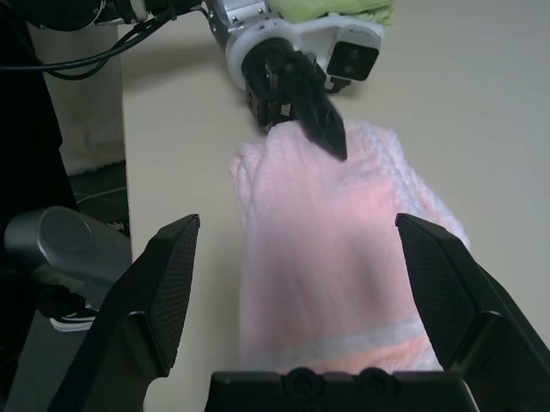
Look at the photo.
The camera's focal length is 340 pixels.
> What's the camera depth reading for the towel at 344,257? Reply in plain English.
Roughly 21.9 centimeters.
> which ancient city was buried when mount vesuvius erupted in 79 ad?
pompeii
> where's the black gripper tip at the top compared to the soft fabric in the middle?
it's at the top edge of the fabric, touching or just over it.
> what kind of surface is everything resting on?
it's a plain, light-coloured tabletop.
> Depth of point 265,196 from the viewer? Reply in plain English.
Somewhere near 24.3 centimeters.
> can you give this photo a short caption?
a robot arm reaches for a folded pink towel while another gripper looks on.
